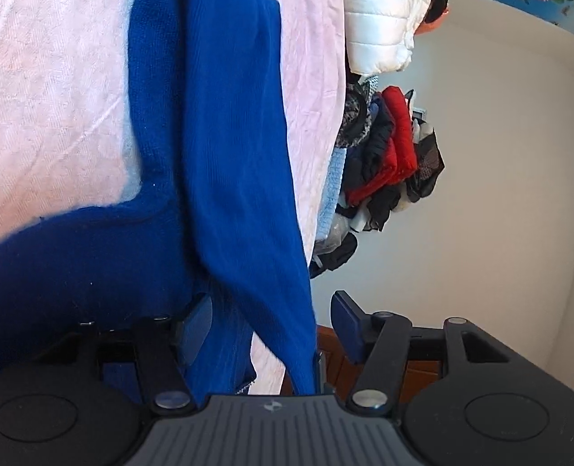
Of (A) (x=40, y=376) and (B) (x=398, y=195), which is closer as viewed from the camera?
(A) (x=40, y=376)

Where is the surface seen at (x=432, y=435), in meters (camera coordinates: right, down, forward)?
(0.026, 0.036, 0.048)

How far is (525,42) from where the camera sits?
1944 millimetres

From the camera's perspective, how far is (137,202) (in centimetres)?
12.6

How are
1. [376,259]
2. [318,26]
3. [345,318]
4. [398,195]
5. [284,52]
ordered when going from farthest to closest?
[376,259], [398,195], [318,26], [284,52], [345,318]

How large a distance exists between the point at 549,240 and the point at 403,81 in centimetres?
172.9

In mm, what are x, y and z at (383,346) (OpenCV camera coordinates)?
(26, 30, 84)

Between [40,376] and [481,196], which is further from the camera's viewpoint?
[481,196]

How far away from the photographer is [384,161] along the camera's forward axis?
1.64m

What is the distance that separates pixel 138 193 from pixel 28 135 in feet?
0.20

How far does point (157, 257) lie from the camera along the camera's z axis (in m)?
0.14

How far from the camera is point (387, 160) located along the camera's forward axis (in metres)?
1.63

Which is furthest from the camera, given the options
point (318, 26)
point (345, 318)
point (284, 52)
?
point (318, 26)

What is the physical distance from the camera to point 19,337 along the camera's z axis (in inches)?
2.98

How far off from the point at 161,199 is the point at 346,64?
575mm

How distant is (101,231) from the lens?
10.6cm

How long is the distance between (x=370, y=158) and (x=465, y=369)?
1664 millimetres

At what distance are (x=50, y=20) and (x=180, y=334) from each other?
0.337 feet

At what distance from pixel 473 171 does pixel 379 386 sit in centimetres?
257.2

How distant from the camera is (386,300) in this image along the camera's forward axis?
238.2 cm

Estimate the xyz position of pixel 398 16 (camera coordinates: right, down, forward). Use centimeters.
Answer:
(22.1, -41.1, 52.1)

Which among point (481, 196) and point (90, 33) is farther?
point (481, 196)

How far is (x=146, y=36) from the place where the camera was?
10.4 cm
